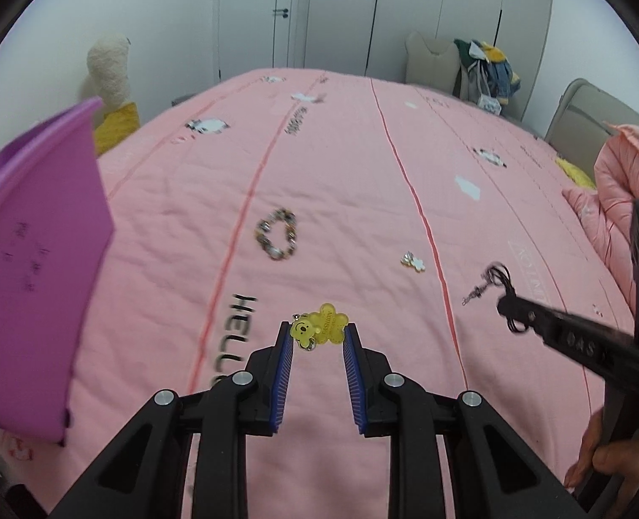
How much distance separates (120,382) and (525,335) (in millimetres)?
442

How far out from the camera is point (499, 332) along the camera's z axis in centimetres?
23.7

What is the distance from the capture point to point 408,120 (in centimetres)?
66.7

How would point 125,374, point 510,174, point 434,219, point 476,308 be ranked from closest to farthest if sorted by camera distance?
point 125,374 < point 476,308 < point 434,219 < point 510,174

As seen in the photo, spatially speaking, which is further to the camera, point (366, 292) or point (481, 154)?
point (481, 154)

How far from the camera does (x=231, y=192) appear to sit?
34.3cm

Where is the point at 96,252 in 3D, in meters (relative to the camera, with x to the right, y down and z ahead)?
(-0.268, -0.010, 0.224)

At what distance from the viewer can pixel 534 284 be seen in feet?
0.955

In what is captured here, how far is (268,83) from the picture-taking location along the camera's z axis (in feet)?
2.683

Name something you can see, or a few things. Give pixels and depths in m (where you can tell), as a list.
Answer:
- white flower charm (414, 262): 0.294 m
- yellow bear-and-flower charm (319, 330): 0.117 m
- pink bedspread (360, 174): 0.413 m
- beaded bracelet (276, 233)
- purple box (35, 253)
- cream plush toy (106, 66)

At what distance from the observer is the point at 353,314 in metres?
0.242

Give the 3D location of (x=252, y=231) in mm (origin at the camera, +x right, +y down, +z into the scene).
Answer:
(-80, -33, 300)

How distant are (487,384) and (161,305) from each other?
33.8 centimetres

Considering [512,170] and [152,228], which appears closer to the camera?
[152,228]

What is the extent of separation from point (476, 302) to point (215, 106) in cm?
76.0

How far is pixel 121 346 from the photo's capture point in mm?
183

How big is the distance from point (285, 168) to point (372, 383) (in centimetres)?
37.9

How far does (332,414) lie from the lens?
0.586ft
